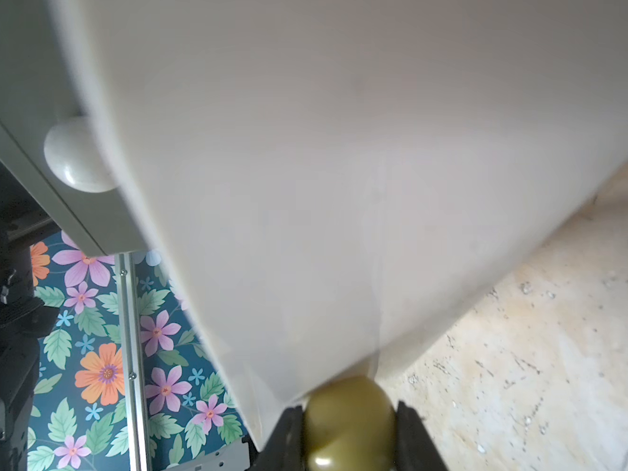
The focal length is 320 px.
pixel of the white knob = (74, 155)
